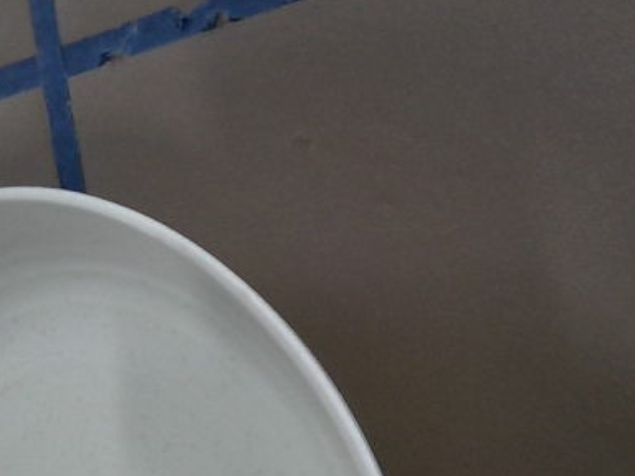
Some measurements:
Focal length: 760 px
Would you say pixel column 629, row 417 is behind pixel column 255, row 453, depth-wise, from the camera's view? Write 1 for yes and 0 for no.

0

Distance from pixel column 204, row 93 to pixel column 629, row 417?

5.6 inches.

Could you work out the distance between pixel column 490, row 400 and pixel column 582, row 341?

1.1 inches.

Which is the more faraway one, pixel column 465, row 440 or pixel column 204, row 93?

Pixel column 204, row 93.

What depth does the camera see pixel column 490, row 400 at?

7.5 inches.

